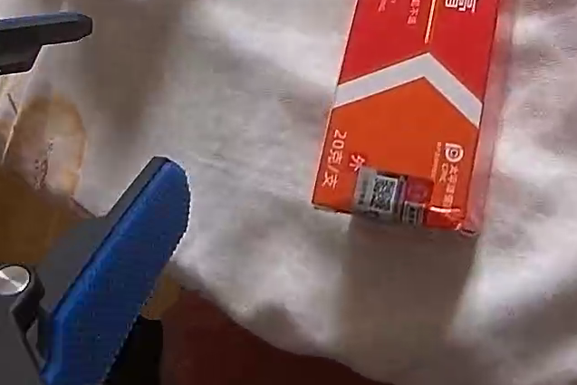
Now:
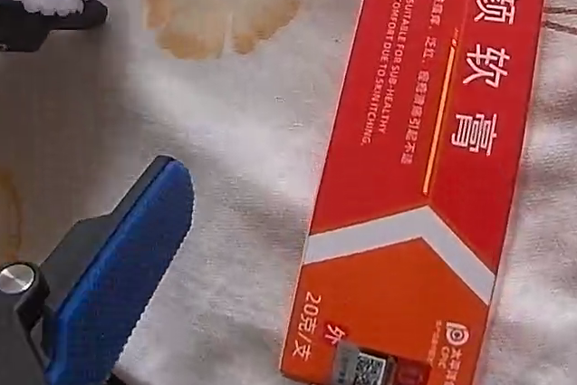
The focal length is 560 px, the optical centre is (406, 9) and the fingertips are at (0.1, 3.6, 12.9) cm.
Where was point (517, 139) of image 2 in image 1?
[495, 6]
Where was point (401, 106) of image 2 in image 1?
out of view
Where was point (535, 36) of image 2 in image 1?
out of view
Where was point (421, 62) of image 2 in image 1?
out of view
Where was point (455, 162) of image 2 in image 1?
[448, 19]
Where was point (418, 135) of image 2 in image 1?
[420, 2]
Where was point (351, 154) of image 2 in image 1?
[368, 23]
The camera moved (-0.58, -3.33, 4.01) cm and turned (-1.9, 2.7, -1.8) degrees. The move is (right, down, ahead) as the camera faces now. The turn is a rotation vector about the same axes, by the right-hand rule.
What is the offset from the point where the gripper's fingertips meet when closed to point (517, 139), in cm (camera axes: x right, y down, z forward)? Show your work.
Match in image 1: (495, 6)
Lens distortion: small
Without the rotation = (495, 6) rotated by (1.9, -2.7, 1.8) degrees = (469, -10)
Shift in y = -10 - 139 = -149 px
Pixels from centre = -10 - 9 = -19 px
Depth = (focal length * move down - pixels from centre * move ahead) / shift = (560 * (-3.33) - (-19) * 4.01) / (-149) = (-1864.8 - (-76.19)) / (-149) = -1788.61 / (-149) = 12.0 cm
Right of the camera = (x - centre x) * depth / focal length = (517 - 406) * 12.0 / 560 = 2.4 cm
Down from the camera = (y - centre y) * depth / focal length = (139 - 9) * 12.0 / 560 = 2.8 cm
From the fingertips = (right, down, depth) - fingertips = (2.4, 2.8, 12.0) - (0.1, 3.6, 12.9) = (2.3, -0.8, -0.9) cm
Between the fingers? maybe
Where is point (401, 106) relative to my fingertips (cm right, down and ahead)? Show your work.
Match in image 1: out of view, so can't triangulate
Depth by eye ~ 11.8 cm
Right of the camera = (x - centre x) * depth / focal length = (401 - 406) * 11.8 / 560 = -0.1 cm
Down from the camera = (y - centre y) * depth / focal length = (106 - 9) * 11.8 / 560 = 2.0 cm
From the fingertips = (right, down, depth) - fingertips = (-0.1, 2.0, 11.8) - (0.1, 3.6, 12.9) = (-0.2, -1.6, -1.1) cm
Between the fingers? no
